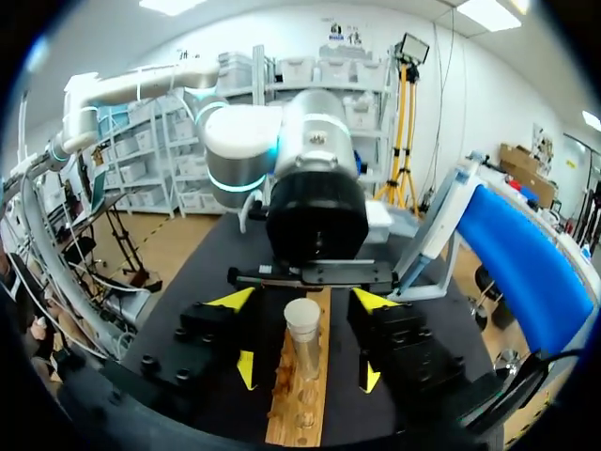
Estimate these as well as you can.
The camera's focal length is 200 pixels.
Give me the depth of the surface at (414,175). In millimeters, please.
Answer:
2164 mm
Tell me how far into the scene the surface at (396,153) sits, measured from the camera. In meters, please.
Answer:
1.458 m
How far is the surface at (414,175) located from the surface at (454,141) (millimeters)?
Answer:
772 mm
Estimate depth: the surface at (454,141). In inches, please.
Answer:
73.4 in
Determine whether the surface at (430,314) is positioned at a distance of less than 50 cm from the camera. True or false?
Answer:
true
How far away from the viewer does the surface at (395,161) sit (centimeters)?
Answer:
150.6 cm
